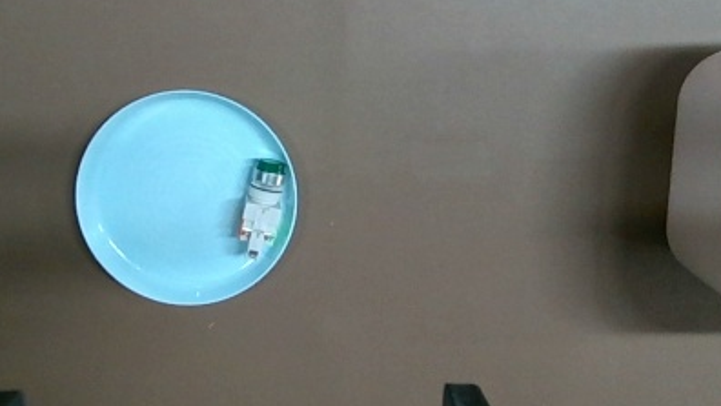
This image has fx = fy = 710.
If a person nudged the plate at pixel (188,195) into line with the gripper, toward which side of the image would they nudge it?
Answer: right
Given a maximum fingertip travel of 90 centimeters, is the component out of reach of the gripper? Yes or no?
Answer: no
